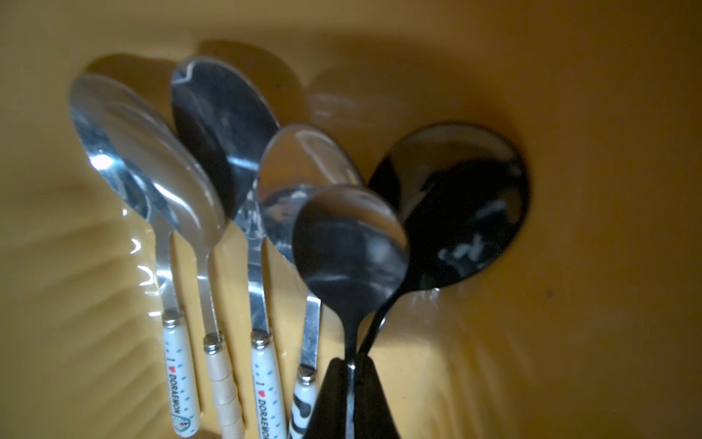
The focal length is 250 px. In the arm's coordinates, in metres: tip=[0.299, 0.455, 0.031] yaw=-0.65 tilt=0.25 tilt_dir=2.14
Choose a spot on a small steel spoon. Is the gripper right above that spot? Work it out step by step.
Small steel spoon: pixel (144, 143)
Where the gripper would land: (354, 345)
Gap right in the picture: about -0.062 m
Gap up in the picture: about 0.076 m
Picture right, in the arm's axes = (cos(yaw), sin(yaw)) = (cos(-0.65), sin(-0.65)) = (0.796, -0.605)
Picture up, in the arm's axes = (-sin(yaw), cos(yaw)) = (0.605, 0.796)
Move = gap right * picture right + gap up * picture up = -0.062 * (0.796, -0.605) + 0.076 * (0.605, 0.796) = (-0.003, 0.098) m
Goal = tip + move = (0.299, 0.455) + (-0.003, 0.098) = (0.296, 0.553) m
Distance to move = sqrt((-0.003)^2 + 0.098^2) = 0.098 m
Lined up (within 0.02 m)? 0.098 >= 0.02, so no
